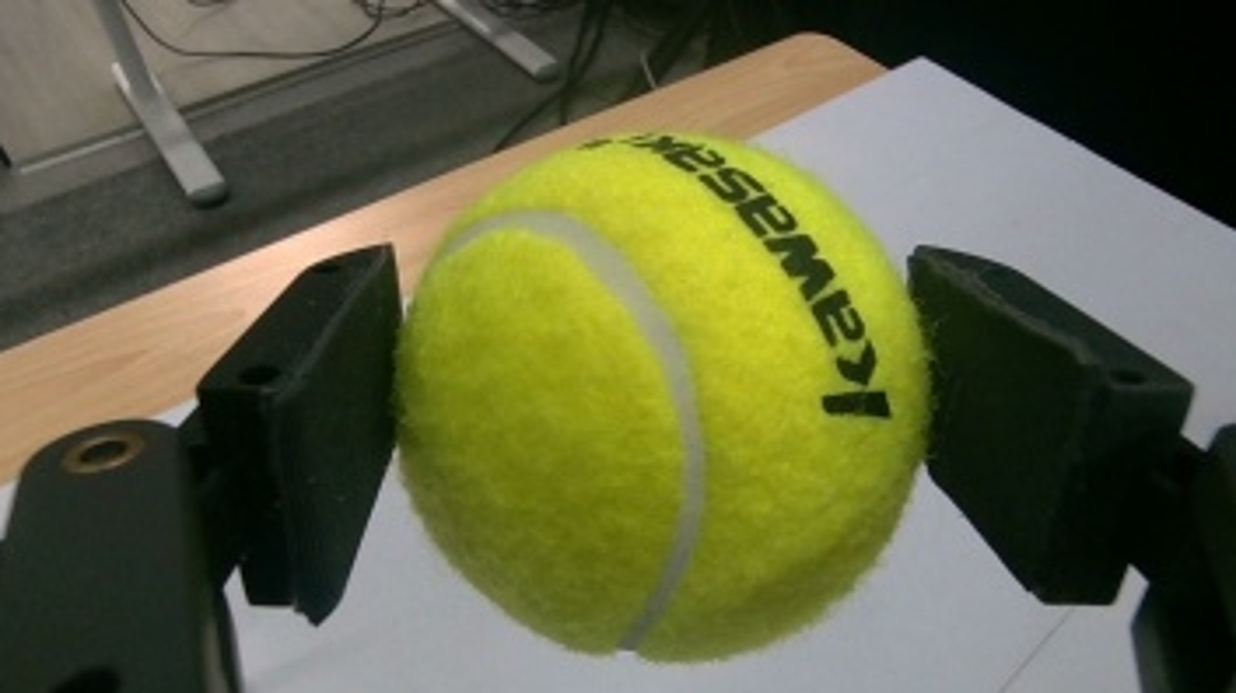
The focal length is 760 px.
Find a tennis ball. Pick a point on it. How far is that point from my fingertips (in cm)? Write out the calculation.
Where the fingertips would meet: pixel (635, 331), depth ≈ 10.8 cm
Tennis ball: pixel (660, 355), depth ≈ 6.3 cm
Forward = object depth − fingertip depth = 6.3 − 10.8 = -4.5 cm
Right of the fingertips ≈ 0.0 cm
Down from the fingertips ≈ 0.4 cm
Distance = √(forward² + right² + down²) = √((-4.5)² + 0.0² + 0.4²) = 4.5 cm
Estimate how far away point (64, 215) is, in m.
1.40
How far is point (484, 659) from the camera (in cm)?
27.2
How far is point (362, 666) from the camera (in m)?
0.27
